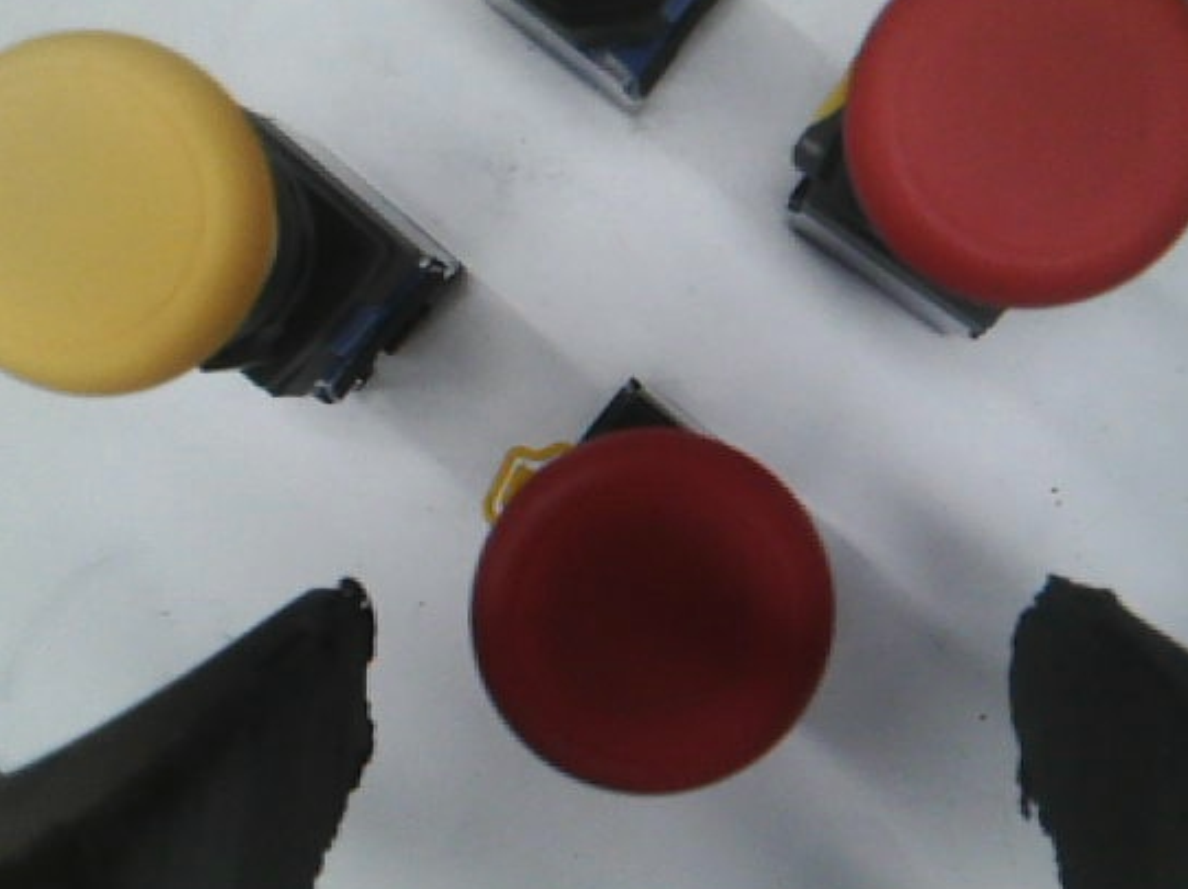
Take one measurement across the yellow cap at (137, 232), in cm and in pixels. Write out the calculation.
Real size: about 3.6 cm
Edges: (137, 38), (137, 389)
Apparent size = 389 - 38 = 351 px
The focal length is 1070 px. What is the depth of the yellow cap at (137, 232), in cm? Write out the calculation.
Depth = focal length * real size / apparent size = 1070 * 3.6 / 351 = 11.0 cm
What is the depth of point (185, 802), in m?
0.077
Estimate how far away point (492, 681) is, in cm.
11.3
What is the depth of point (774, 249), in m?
0.184
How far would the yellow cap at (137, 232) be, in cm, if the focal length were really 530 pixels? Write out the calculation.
Depth = focal length * real size / apparent size = 530 * 3.6 / 351 = 5.4 cm
